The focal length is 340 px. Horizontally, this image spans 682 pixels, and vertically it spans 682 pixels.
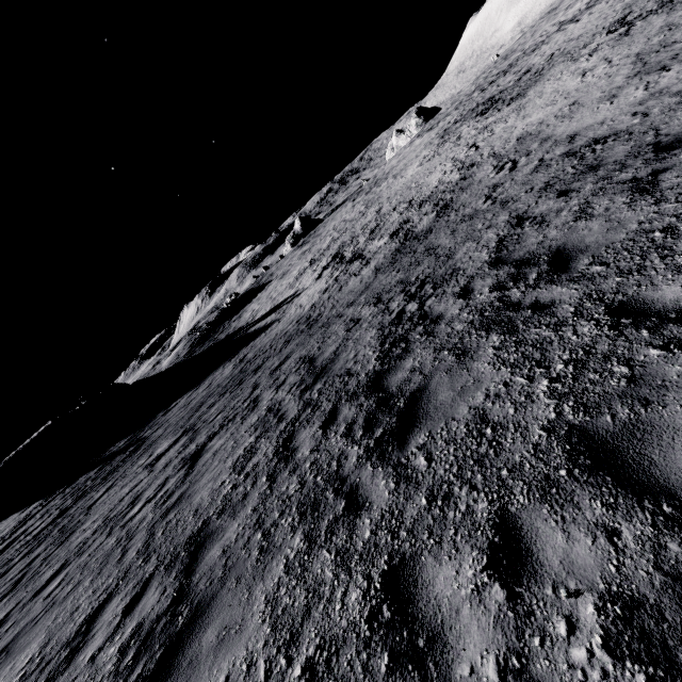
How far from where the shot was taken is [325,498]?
472cm

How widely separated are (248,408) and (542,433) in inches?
332

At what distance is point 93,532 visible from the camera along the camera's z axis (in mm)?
9375

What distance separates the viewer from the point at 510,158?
1535 cm

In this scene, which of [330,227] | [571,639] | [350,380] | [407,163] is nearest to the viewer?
[571,639]

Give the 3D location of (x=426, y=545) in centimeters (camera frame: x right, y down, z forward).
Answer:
(82, 195, 326)

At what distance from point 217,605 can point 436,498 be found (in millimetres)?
3076

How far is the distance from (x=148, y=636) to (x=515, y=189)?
47.9 ft

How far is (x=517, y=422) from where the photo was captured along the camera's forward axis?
3.82 meters

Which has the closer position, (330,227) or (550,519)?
(550,519)

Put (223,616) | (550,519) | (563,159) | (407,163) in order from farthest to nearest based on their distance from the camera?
1. (407,163)
2. (563,159)
3. (223,616)
4. (550,519)

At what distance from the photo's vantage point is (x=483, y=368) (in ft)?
16.5

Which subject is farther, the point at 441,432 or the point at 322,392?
the point at 322,392

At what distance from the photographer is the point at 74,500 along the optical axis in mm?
14164

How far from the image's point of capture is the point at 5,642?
22.8ft

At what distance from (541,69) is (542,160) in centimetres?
2401

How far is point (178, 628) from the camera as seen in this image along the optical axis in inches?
170

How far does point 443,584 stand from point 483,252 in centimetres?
812

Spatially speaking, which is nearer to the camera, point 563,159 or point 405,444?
point 405,444

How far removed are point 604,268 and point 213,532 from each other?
7542 mm

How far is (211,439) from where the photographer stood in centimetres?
997

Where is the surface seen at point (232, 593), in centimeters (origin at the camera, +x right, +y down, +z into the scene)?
(-135, 315, 427)

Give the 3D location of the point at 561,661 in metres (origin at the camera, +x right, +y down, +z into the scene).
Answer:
(1.35, 1.97, 2.10)
